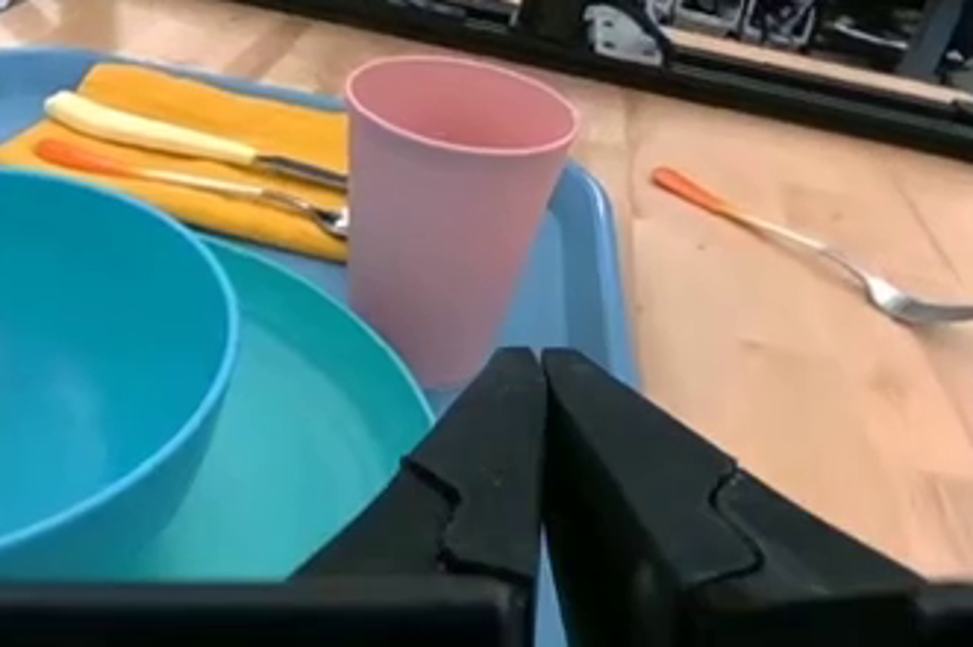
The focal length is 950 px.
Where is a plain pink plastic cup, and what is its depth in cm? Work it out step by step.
Location: (504, 124)
Endpoints: (350, 183), (528, 252)
Size in the image = sqrt((528 - 350)^2 + (252 - 183)^2) = 191 px
Actual size: about 6.5 cm
Depth = focal length * actual size / size in the image = 950 * 6.5 / 191 = 32.3 cm
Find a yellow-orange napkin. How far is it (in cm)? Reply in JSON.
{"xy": [289, 130], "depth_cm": 49.5}
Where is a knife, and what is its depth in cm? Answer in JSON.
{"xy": [104, 124], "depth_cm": 46.3}
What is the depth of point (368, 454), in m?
0.30
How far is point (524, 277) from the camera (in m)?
0.44
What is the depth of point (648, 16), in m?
0.69
